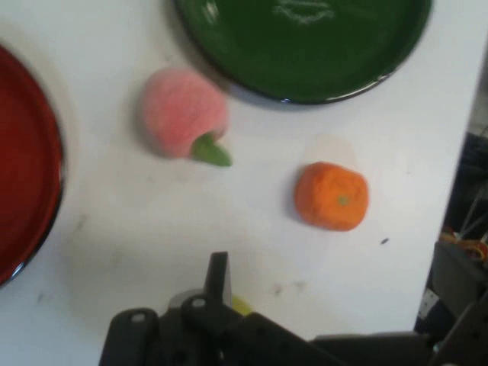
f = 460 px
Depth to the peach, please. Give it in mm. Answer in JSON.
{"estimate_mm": 347}
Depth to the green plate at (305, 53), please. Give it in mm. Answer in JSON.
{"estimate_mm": 414}
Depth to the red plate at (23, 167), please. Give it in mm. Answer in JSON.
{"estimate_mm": 393}
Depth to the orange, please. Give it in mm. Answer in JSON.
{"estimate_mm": 359}
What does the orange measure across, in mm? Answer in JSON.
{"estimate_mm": 64}
